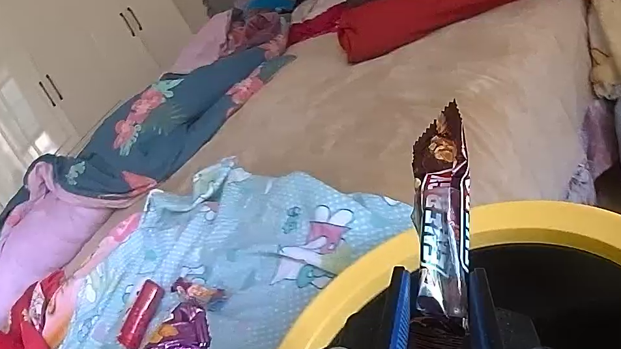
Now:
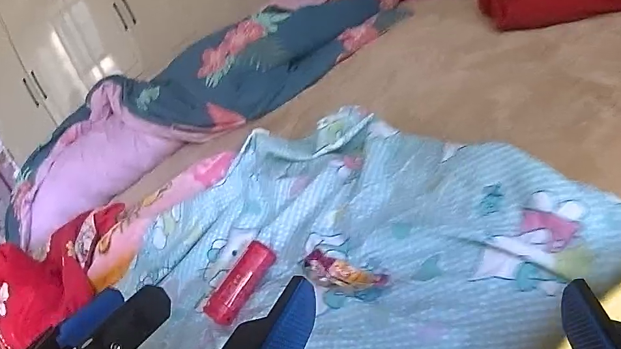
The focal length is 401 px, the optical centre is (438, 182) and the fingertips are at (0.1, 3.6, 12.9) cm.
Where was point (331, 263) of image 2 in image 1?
[189, 287]
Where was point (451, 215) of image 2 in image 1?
[268, 236]
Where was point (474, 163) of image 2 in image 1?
[282, 191]
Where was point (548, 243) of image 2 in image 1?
[325, 247]
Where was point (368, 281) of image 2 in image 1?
[213, 296]
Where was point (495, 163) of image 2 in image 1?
[294, 188]
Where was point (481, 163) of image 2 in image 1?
[286, 190]
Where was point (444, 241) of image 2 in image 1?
[260, 258]
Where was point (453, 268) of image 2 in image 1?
[262, 277]
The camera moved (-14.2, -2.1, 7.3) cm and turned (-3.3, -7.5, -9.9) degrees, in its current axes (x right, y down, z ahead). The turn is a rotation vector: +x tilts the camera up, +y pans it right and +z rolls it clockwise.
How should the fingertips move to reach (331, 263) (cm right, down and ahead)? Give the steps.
Match in image 1: (189, 287)
Lens distortion: too large to triangulate
Depth: about 32.4 cm
Right of the camera: about -9.1 cm
Down from the camera: about 6.8 cm
From the fingertips = (right, down, depth) - fingertips = (-9.1, 6.8, 32.4) - (0.1, 3.6, 12.9) = (-9.2, 3.2, 19.5) cm
Would closing now pinch that exact spot? no
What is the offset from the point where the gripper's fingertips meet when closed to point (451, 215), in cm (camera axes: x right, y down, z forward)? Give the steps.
Match in image 1: (268, 236)
Lens distortion: too large to triangulate
Depth: about 33.3 cm
Right of the camera = (x - centre x) * depth / focal length = (451 - 438) * 33.3 / 401 = 1.1 cm
Down from the camera = (y - centre y) * depth / focal length = (215 - 182) * 33.3 / 401 = 2.7 cm
From the fingertips = (right, down, depth) - fingertips = (1.1, 2.7, 33.3) - (0.1, 3.6, 12.9) = (1.0, -0.9, 20.4) cm
Would closing now pinch that exact spot? no
